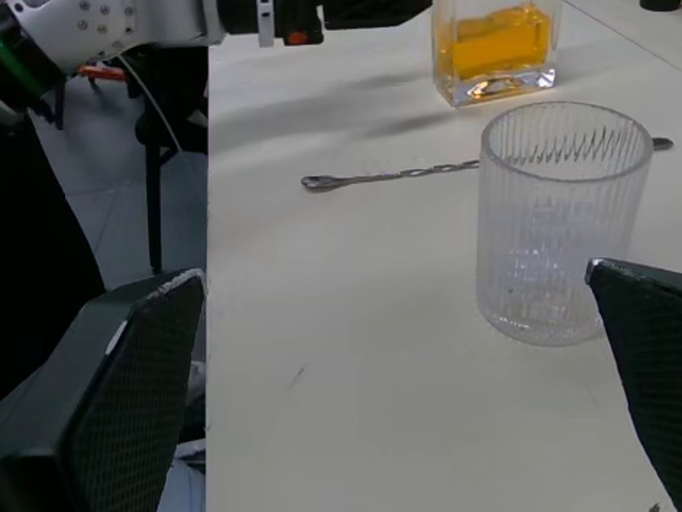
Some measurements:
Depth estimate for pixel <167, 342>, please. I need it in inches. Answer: 3.2in
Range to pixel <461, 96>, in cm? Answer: 44.3cm
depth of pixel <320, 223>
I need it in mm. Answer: 357mm
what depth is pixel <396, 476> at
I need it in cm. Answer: 23.0cm
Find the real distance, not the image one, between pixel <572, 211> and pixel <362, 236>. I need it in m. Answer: 0.148m
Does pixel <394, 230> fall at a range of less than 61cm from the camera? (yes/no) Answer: Yes
